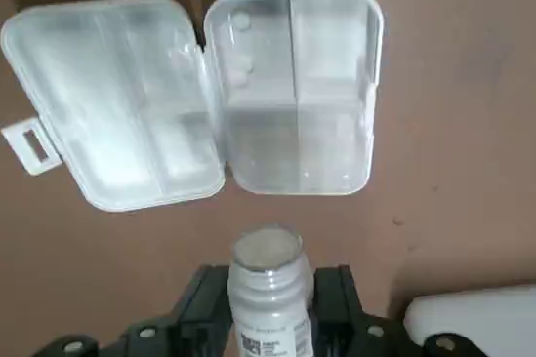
Estimate depth: the medicine bottle at (267, 308). Reply in plain English. Somewhere near 4.6 inches.
Give the true size of the open medicine box at (298, 93) along its longest axis. Reply in plain English. It comes to about 5.9 inches.
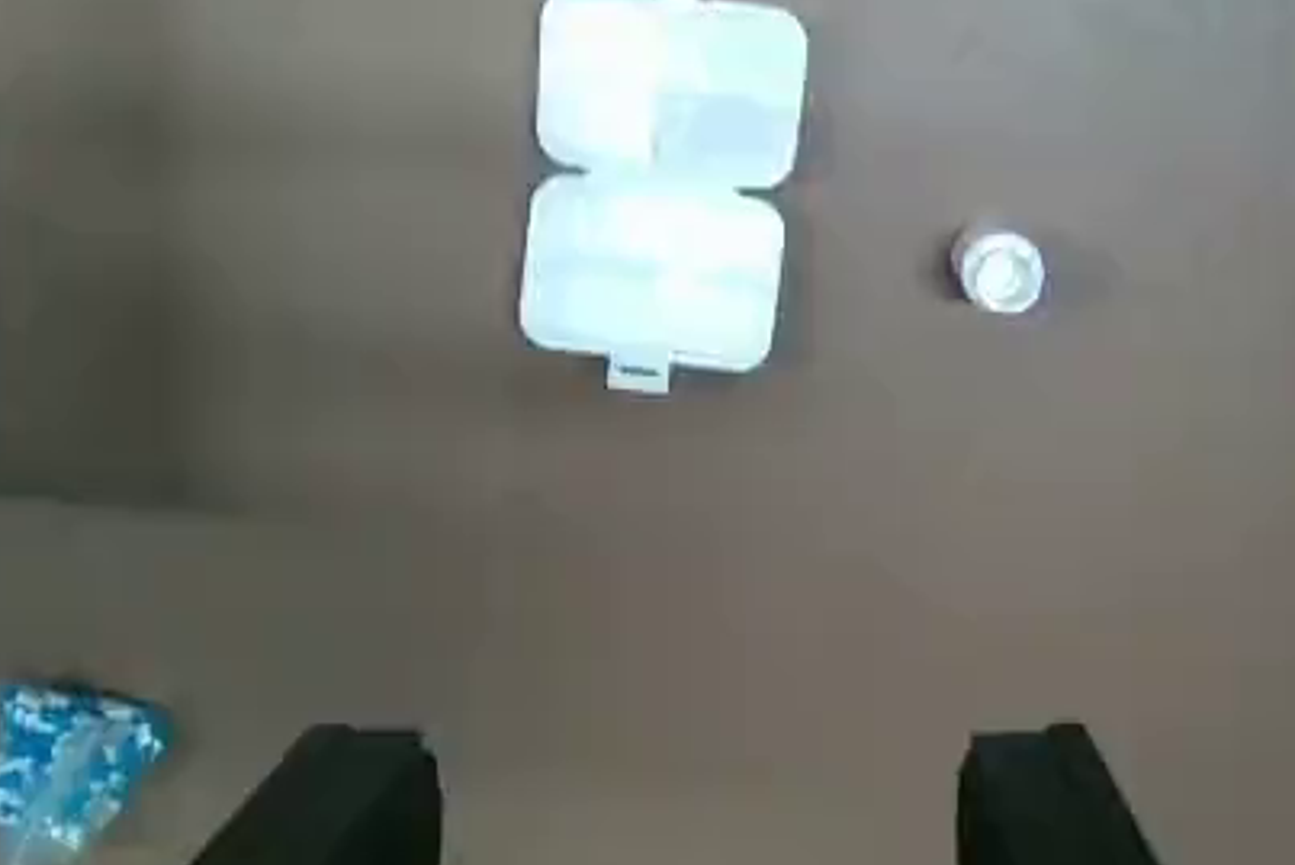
Estimate depth: the open white pill box at (657, 181). Reply in plain English. Somewhere near 20.9 inches.
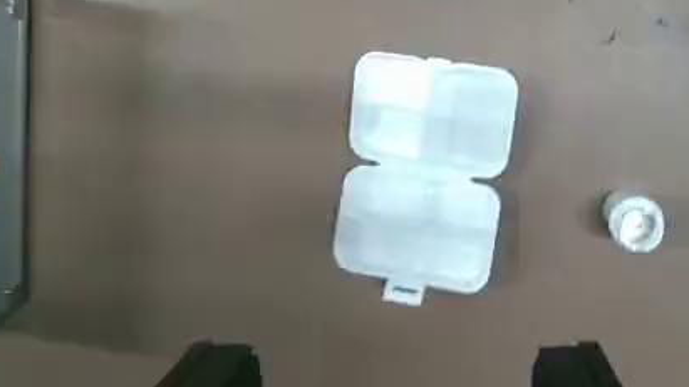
Estimate depth: the tiny white medicine bottle at (634, 220). Reply in plain English. Somewhere near 15.9 inches.
